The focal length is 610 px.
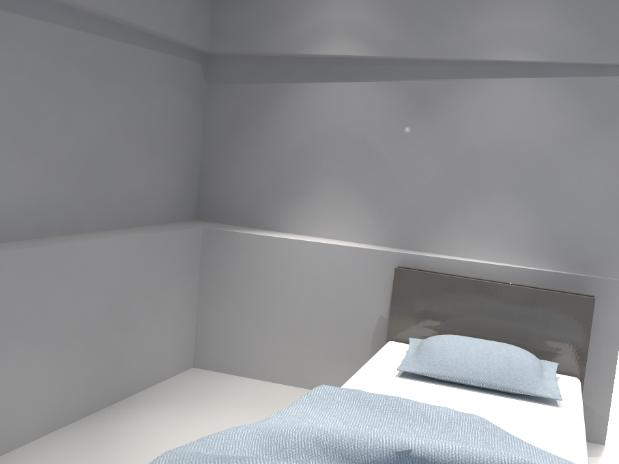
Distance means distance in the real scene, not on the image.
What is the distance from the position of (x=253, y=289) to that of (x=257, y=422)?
156cm

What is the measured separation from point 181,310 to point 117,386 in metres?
0.61

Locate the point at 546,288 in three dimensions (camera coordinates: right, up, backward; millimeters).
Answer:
(1233, -297, -3130)

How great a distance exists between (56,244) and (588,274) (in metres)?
2.67

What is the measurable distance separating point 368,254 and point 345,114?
0.86 meters

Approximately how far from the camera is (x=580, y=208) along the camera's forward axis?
318 cm

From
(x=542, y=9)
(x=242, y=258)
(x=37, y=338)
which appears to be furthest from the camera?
(x=242, y=258)

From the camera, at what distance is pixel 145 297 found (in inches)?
133

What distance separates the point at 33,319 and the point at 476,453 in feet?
6.46

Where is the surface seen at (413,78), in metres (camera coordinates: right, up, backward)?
(0.60, 0.88, -3.46)

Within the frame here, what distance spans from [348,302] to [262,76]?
1.52 m

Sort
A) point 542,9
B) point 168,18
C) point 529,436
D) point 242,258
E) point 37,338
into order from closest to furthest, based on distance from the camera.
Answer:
point 529,436
point 37,338
point 542,9
point 168,18
point 242,258

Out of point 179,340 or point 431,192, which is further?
point 179,340

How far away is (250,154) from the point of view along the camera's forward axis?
391 cm

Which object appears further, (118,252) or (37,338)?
(118,252)

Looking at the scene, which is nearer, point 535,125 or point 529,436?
point 529,436

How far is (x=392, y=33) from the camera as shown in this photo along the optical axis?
3408mm

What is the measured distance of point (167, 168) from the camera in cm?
373

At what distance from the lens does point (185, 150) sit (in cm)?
389

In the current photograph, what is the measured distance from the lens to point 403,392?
2.62m

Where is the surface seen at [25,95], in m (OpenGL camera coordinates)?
(-1.26, 0.60, -2.71)

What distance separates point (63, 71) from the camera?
2.88 meters

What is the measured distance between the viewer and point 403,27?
3.39m
